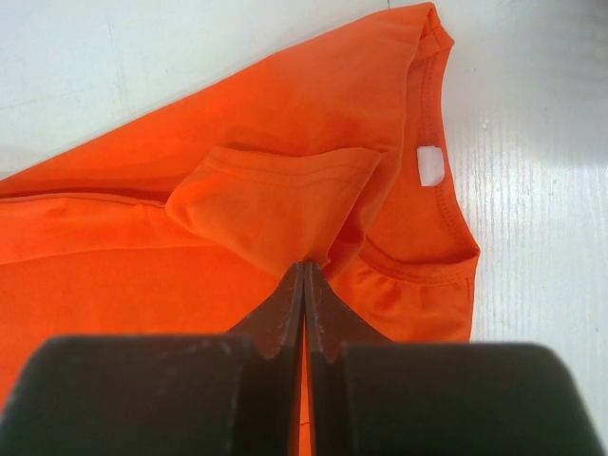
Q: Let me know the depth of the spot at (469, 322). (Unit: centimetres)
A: The depth is 25.7 cm.
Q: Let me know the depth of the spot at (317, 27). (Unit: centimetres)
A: The depth is 25.6 cm.
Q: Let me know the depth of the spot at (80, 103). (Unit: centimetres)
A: The depth is 33.0 cm.
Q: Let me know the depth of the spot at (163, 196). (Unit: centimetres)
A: The depth is 31.4 cm.
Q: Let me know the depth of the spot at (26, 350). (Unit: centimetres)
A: The depth is 40.9 cm.
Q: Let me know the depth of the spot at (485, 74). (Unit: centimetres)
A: The depth is 23.1 cm.
